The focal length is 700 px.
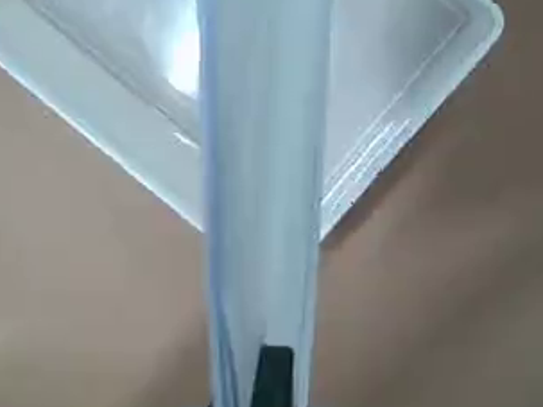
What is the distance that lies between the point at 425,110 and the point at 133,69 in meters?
0.256

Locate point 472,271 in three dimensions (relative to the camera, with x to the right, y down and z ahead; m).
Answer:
(0.163, 0.055, 0.564)

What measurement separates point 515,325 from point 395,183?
0.154 metres

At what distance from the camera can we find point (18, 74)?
19.29 inches

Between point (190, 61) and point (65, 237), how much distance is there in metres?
0.200

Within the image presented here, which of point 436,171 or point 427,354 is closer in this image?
point 436,171

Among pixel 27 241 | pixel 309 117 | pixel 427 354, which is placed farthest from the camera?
pixel 27 241

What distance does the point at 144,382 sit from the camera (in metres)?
0.659

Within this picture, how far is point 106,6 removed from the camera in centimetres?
56.5

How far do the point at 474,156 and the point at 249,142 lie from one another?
0.435m

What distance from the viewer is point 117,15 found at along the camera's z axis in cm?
56.5

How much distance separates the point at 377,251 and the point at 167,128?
200 mm

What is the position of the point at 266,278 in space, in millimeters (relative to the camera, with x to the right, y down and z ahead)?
(-1, 17, 157)

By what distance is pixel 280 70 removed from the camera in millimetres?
164

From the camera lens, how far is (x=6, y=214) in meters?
0.639

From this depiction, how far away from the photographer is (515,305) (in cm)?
56.5

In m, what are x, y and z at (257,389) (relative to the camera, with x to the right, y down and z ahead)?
(-0.003, 0.035, 0.134)

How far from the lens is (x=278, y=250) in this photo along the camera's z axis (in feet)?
0.557

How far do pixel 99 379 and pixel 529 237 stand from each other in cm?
40.8

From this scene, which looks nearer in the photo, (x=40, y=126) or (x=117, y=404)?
(x=40, y=126)

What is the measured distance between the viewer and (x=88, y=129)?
0.494 m

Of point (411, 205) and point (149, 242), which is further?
point (149, 242)

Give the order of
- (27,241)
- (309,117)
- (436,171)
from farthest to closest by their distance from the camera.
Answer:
(27,241), (436,171), (309,117)
